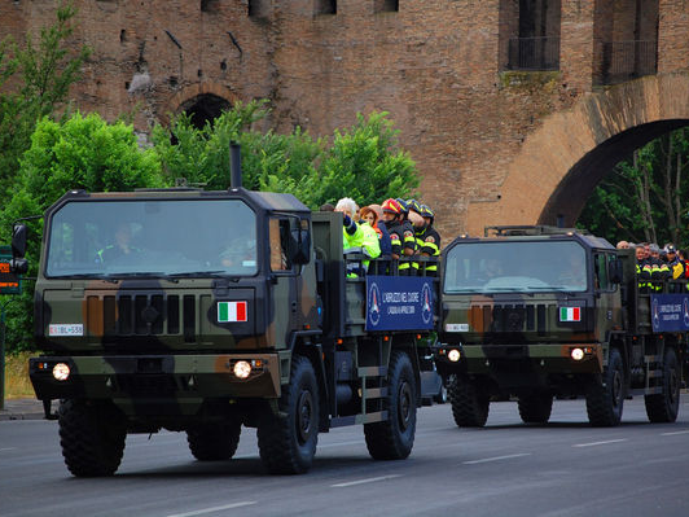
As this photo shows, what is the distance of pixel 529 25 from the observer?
51523 millimetres

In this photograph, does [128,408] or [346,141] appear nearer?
[128,408]

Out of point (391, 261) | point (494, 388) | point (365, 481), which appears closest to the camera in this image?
point (365, 481)

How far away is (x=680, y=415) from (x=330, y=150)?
60.1 feet

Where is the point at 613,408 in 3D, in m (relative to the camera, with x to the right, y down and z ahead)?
(3.87, 2.16, 23.77)

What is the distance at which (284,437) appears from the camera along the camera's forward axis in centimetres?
1476

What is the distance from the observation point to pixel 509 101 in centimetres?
4746

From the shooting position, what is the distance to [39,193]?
35.5 m

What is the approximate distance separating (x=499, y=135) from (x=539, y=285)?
80.8 feet

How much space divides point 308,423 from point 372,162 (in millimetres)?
29609

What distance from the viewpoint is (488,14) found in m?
47.6

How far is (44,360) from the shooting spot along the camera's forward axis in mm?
14786

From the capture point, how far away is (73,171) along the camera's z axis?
35.5 meters

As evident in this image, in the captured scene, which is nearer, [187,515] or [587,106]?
[187,515]

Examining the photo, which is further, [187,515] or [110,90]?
[110,90]

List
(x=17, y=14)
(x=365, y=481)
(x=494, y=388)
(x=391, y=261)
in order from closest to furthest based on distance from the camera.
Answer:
(x=365, y=481)
(x=391, y=261)
(x=494, y=388)
(x=17, y=14)

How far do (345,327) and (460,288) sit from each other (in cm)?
760

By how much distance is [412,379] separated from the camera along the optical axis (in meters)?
18.2

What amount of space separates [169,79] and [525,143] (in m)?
10.3

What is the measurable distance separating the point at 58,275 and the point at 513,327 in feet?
31.5

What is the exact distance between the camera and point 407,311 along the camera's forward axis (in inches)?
712

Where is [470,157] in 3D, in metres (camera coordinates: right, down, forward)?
(3.69, -2.95, 48.14)

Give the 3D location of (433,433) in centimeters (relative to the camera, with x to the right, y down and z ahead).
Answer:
(122, 240, 2260)
